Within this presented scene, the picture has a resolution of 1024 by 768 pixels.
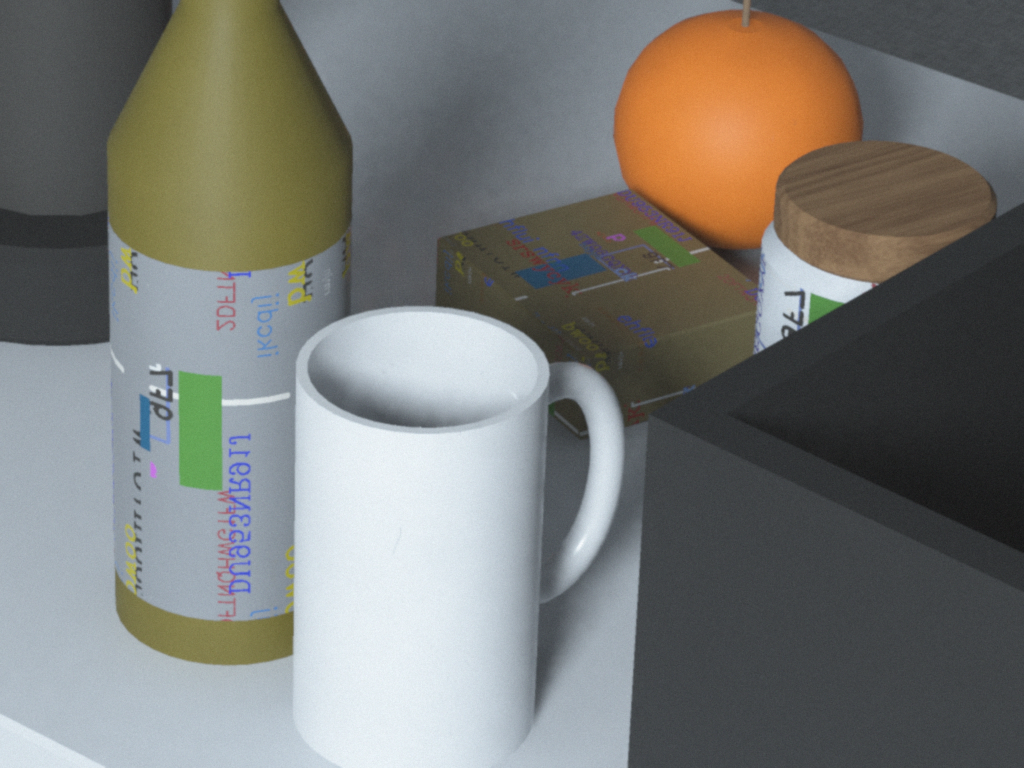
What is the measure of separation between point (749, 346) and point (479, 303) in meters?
0.087

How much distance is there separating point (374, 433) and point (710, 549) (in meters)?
0.091

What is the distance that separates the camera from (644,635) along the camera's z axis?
1047 mm

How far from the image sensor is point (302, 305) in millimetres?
1076

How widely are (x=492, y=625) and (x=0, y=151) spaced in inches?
11.49

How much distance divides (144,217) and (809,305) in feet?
0.627

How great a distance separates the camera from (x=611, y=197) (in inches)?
51.62

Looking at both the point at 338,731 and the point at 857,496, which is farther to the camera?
the point at 338,731

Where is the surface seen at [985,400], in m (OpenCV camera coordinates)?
(0.131, 0.005, 1.118)

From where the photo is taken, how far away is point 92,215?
1278 millimetres

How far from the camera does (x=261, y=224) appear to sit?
1057 millimetres

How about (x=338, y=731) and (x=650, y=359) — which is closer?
(x=338, y=731)

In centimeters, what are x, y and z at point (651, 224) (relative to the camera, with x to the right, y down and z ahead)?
(4.5, -5.1, 129.6)

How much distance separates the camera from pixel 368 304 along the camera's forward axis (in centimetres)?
130.6

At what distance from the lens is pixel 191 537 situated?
3.627ft

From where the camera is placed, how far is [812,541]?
99.3 cm

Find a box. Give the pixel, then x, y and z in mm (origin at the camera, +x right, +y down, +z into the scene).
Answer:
[606,297], at (29, -27, 1253)

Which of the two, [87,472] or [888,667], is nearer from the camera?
[888,667]
